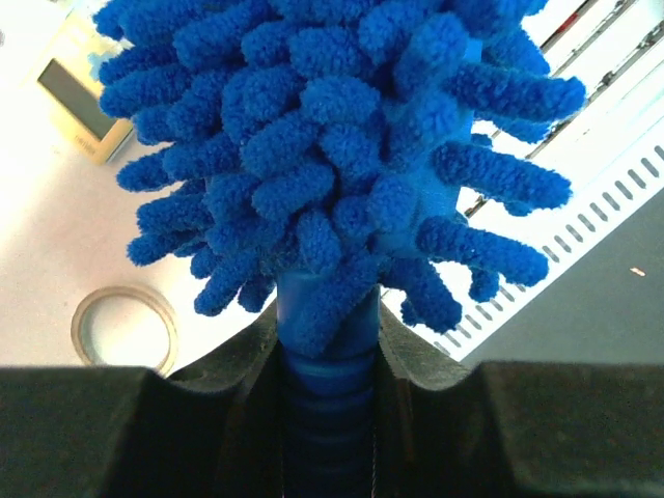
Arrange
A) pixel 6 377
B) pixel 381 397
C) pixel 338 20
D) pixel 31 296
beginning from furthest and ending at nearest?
pixel 31 296, pixel 381 397, pixel 338 20, pixel 6 377

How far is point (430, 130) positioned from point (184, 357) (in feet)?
1.088

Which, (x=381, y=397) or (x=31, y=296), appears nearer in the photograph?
(x=381, y=397)

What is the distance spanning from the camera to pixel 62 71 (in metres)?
0.283

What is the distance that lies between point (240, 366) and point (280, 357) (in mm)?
18

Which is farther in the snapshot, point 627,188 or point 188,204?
point 627,188

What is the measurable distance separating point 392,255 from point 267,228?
0.083ft

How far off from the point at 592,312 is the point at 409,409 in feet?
1.031

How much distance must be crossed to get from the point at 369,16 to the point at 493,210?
0.259m

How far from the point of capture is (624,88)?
0.275 metres

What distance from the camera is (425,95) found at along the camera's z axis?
0.226 ft

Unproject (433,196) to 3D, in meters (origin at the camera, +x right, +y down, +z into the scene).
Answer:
(0.019, -0.010, 0.079)

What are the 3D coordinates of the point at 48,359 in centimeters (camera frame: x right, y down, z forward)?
(-25.1, 9.8, 35.6)

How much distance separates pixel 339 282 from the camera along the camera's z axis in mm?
82

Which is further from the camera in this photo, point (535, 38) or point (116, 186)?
point (116, 186)

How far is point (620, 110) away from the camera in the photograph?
0.278 metres

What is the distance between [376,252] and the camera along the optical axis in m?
0.081

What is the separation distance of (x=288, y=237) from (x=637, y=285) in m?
0.328

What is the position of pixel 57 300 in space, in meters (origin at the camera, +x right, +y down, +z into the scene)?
(-0.233, 0.044, 0.342)

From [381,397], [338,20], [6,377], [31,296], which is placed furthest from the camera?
[31,296]

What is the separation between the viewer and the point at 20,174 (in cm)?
31.8

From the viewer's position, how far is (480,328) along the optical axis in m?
0.320

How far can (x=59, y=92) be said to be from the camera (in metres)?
0.287
